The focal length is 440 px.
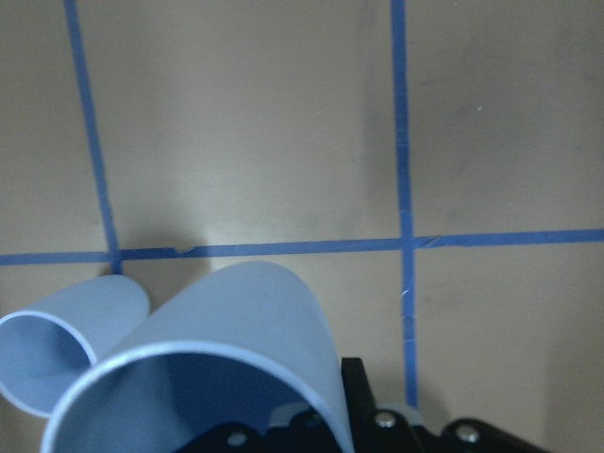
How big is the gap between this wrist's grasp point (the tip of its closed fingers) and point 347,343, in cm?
21.2

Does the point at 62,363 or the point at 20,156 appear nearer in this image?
the point at 62,363

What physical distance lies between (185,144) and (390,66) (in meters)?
0.16

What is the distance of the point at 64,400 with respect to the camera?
4.55 inches

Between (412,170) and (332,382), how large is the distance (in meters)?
0.23

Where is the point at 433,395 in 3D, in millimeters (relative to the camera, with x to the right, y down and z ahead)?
(109, 143, 370)

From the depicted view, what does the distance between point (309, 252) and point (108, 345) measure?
6.25 inches

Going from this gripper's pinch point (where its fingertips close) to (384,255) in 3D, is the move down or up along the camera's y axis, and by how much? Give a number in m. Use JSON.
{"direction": "up", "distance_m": 0.035}

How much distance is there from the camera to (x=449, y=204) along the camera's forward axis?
33.0 centimetres

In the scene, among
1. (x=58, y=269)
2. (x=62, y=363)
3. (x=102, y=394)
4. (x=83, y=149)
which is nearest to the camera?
(x=102, y=394)

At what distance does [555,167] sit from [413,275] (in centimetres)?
12.8

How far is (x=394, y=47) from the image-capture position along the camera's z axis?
30.9cm

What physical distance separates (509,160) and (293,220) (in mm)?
165

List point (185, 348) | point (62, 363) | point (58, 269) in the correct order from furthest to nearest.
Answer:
point (58, 269) > point (62, 363) > point (185, 348)

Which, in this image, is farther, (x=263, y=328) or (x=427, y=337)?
(x=427, y=337)

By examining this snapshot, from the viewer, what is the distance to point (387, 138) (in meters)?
0.32

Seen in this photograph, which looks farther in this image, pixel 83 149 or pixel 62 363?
pixel 83 149

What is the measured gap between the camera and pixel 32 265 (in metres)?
0.38

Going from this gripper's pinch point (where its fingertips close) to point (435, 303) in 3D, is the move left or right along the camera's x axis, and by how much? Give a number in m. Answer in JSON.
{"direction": "right", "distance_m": 0.093}

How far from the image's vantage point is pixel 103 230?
0.37 meters

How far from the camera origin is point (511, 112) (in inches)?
12.22

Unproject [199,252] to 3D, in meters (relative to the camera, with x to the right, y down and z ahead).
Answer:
(-0.086, 0.021, 0.362)

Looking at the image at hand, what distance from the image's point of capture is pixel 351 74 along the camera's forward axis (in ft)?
1.04

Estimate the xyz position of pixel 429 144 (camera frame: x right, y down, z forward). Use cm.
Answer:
(9.2, -6.0, 32.2)

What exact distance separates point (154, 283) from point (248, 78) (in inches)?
7.35

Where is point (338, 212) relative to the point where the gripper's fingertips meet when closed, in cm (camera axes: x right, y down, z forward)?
(1.5, -6.8, 18.1)

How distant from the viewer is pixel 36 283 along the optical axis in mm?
386
